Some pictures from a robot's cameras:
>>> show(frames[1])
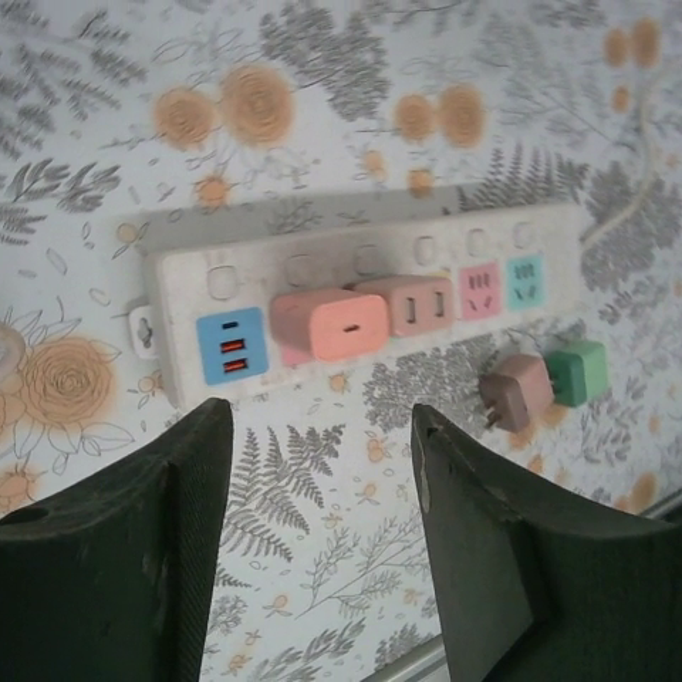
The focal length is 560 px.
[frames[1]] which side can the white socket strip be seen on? right
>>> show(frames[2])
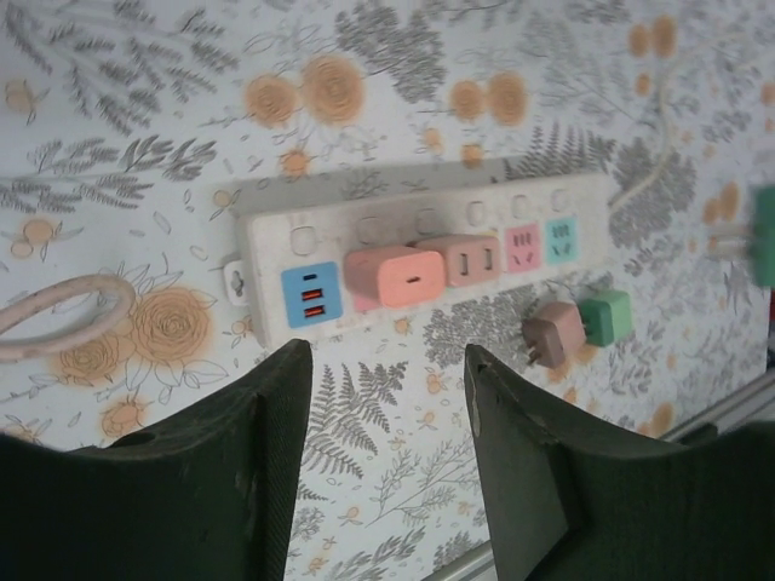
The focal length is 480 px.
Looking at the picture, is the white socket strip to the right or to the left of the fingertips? right
